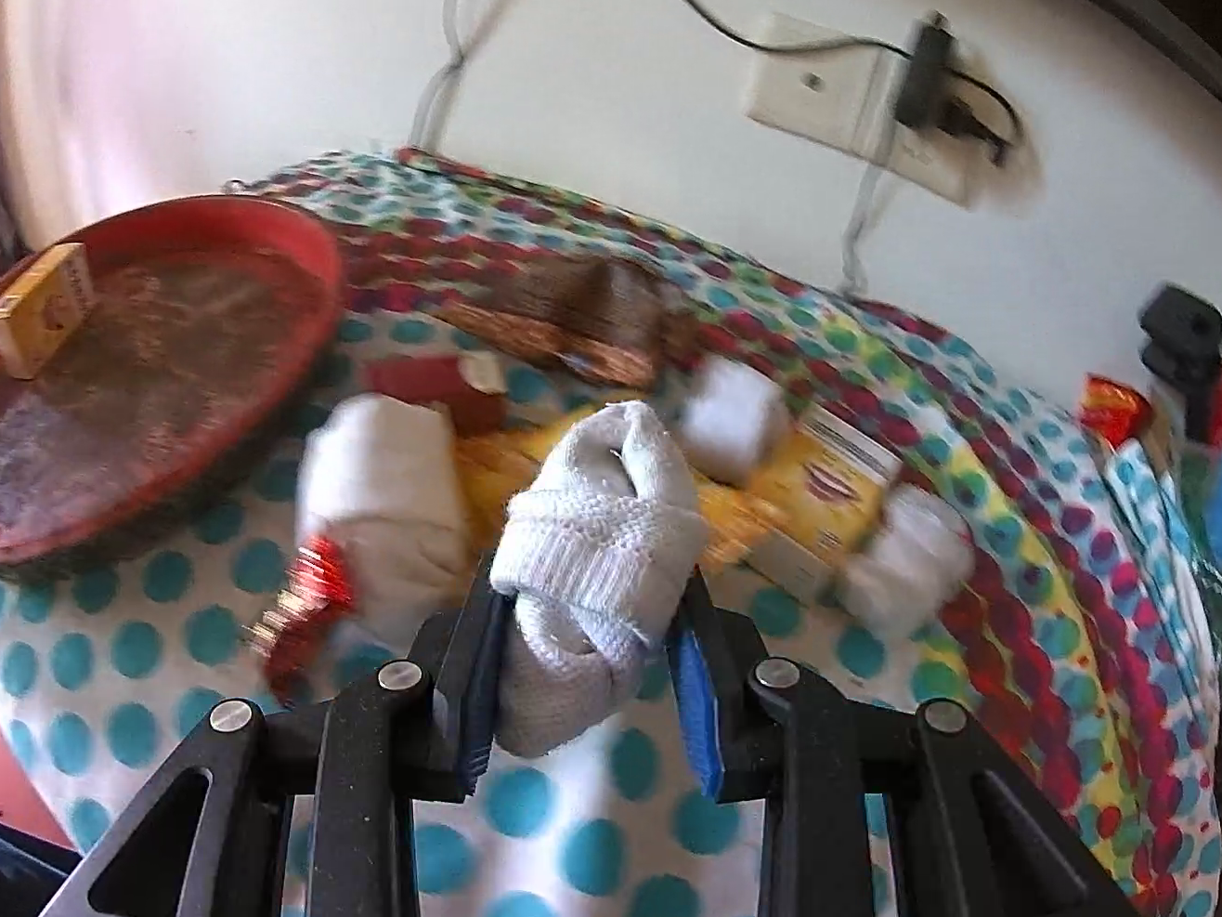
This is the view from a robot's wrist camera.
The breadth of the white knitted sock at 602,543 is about 3 cm.
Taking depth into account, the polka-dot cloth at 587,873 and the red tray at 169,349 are 33 cm apart.
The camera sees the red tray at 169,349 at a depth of 27 cm.
